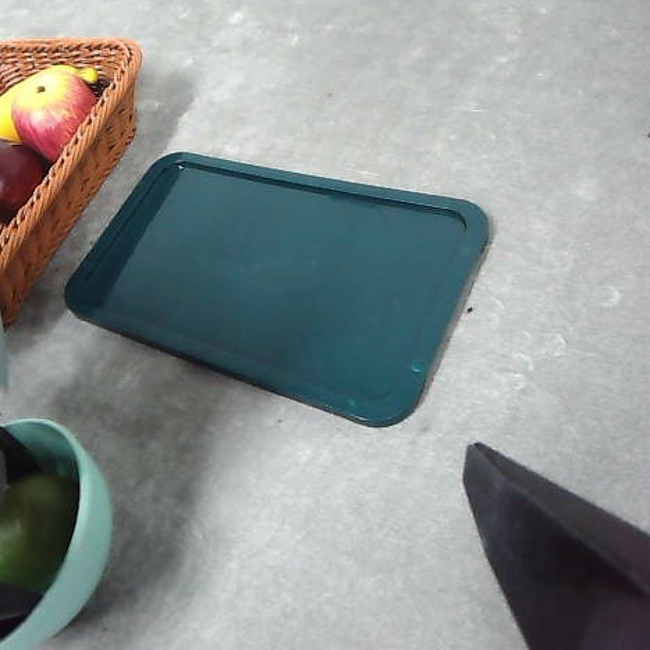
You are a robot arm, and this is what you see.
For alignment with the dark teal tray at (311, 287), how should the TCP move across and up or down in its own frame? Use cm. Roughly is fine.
5 cm right and 6 cm down
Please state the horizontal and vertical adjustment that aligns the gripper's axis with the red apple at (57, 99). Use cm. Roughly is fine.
14 cm left and 5 cm up
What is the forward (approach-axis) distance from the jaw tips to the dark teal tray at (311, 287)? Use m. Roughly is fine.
about 0.28 m
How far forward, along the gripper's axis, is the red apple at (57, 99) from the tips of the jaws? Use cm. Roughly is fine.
about 41 cm
